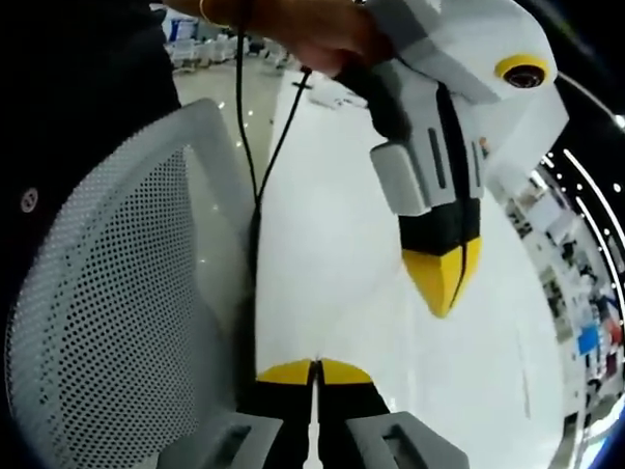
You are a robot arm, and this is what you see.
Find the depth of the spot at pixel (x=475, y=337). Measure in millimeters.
roughly 267 millimeters
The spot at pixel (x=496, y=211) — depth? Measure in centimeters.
roughly 77.6 centimeters
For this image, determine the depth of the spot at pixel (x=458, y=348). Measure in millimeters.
roughly 245 millimeters
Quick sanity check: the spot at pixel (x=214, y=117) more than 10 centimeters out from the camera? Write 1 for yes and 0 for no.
1
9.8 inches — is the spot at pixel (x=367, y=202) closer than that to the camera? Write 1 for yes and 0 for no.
0
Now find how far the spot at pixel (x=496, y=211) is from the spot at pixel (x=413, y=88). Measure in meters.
roughly 1.104 meters
